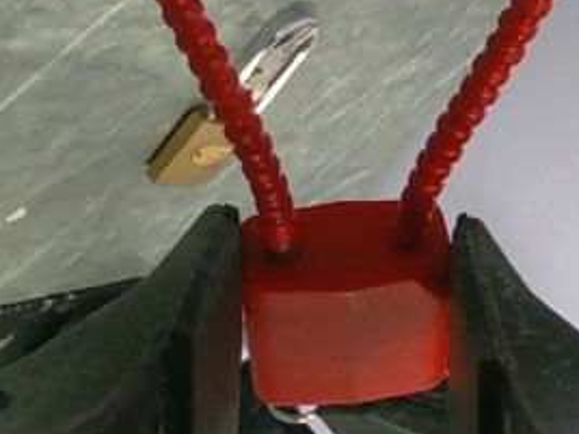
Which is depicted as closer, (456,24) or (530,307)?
(530,307)

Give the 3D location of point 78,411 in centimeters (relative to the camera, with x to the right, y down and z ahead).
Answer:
(-1.6, 1.5, 7.7)

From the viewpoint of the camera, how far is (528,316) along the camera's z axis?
0.10 m

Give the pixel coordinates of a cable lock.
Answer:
(346, 320)

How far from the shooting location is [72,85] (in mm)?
396

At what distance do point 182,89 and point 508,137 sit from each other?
1.454 feet

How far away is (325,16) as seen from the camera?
1.639 feet

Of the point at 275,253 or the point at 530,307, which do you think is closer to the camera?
the point at 530,307

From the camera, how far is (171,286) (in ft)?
0.36

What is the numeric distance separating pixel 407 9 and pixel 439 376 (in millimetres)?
448

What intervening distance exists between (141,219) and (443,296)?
42.0cm

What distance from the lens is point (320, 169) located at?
0.70m

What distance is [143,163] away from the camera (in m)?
0.50

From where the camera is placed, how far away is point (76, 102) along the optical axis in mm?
407

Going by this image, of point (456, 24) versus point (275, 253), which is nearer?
point (275, 253)

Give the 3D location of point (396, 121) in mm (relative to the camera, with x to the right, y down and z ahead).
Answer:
(87, -76, 739)

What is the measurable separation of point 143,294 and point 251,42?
0.37 meters

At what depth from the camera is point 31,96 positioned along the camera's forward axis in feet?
1.26
